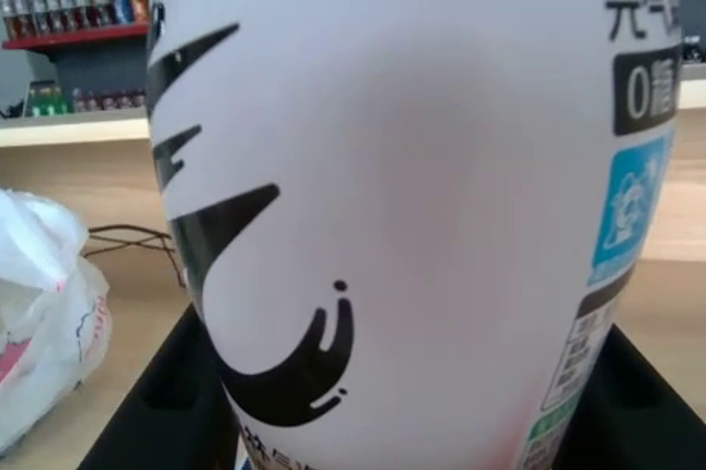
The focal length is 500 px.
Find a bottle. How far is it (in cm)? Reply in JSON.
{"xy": [395, 263], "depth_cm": 5.6}
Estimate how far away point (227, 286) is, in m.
0.064
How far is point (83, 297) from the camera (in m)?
0.344
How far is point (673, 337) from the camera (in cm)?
34.4
